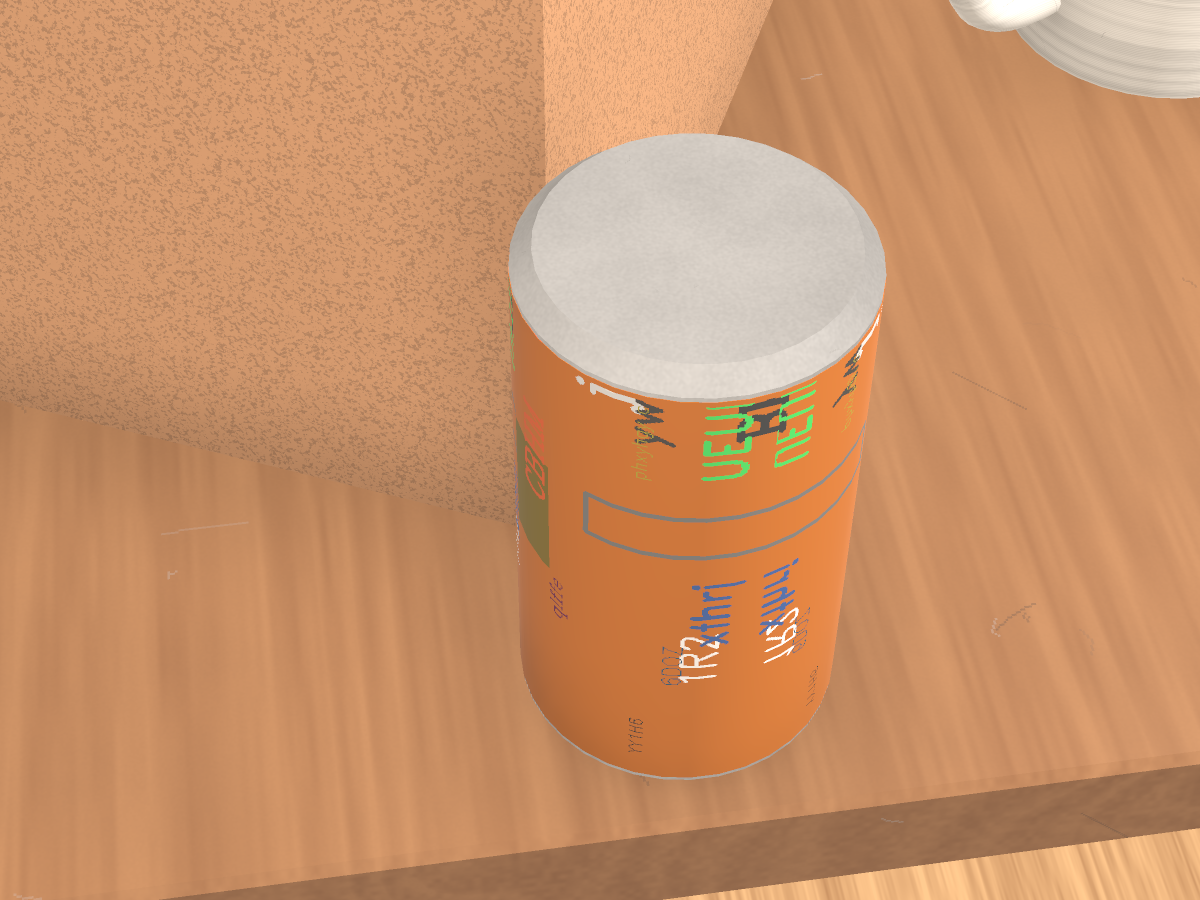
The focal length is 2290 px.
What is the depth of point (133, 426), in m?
0.528
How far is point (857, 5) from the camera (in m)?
0.637
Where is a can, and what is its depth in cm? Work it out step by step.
Pixel: (687, 445)
Edges: (514, 456), (861, 456)
Apparent span = 861 − 514 = 347 px
True span ≈ 6.4 cm
Depth = focal length × true span / apparent span = 2290 × 6.4 / 347 = 42.2 cm
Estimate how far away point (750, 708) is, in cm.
44.9
